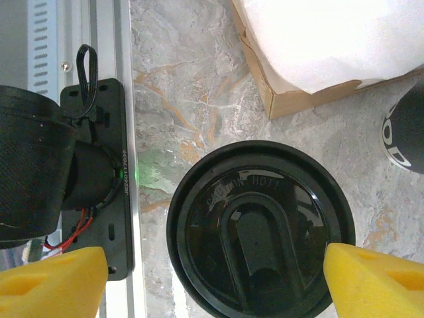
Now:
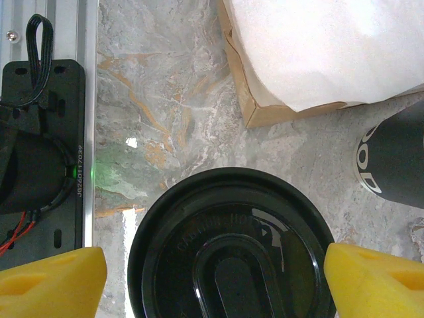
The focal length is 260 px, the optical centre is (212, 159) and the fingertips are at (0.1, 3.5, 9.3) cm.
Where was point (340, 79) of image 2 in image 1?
[354, 60]
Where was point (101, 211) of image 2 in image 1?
[145, 206]
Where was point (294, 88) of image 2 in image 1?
[309, 74]
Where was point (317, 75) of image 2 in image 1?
[331, 59]
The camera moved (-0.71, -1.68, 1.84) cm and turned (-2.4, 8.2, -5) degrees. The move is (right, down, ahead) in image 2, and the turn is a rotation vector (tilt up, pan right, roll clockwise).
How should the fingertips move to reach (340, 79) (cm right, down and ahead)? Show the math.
Same point in image 1: (354, 60)
Lens distortion: small
With the camera's turn undone = (354, 60) rotated by (2.4, -8.2, 5) degrees = (319, 65)
Shift in x = 319 - 340 = -21 px
Pixels from centre = 319 - 212 = 107 px
Depth = (focal length * move right - pixels from centre * move ahead) / shift = (260 * (-0.71) - 107 * 1.84) / (-21) = (-184.6 - 196.88) / (-21) = -381.48 / (-21) = 18.2 cm
Right of the camera = (x - centre x) * depth / focal length = (340 - 212) * 18.2 / 260 = 9.0 cm
Down from the camera = (y - centre y) * depth / focal length = (79 - 159) * 18.2 / 260 = -5.6 cm
Offset = (right, down, depth) - fingertips = (9.0, -5.6, 18.2) - (0.1, 3.5, 9.3) = (8.9, -9.1, 8.9) cm
Between the fingers? no
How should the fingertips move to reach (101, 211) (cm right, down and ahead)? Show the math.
Same point in image 1: (145, 206)
Lens distortion: small
With the camera's turn undone = (145, 206) rotated by (2.4, -8.2, 5) degrees = (100, 189)
Shift in y = 189 - 211 = -22 px
Pixels from centre = 189 - 159 = 30 px
Depth = (focal length * move down - pixels from centre * move ahead) / shift = (260 * (-1.68) - 30 * 1.84) / (-22) = (-436.8 - 55.2) / (-22) = -492 / (-22) = 22.4 cm
Right of the camera ≈ -9.7 cm
Down from the camera ≈ 4.6 cm
Offset = (right, down, depth) - fingertips = (-9.7, 4.6, 22.4) - (0.1, 3.5, 9.3) = (-9.8, 1.1, 13.1) cm
Between the fingers? no
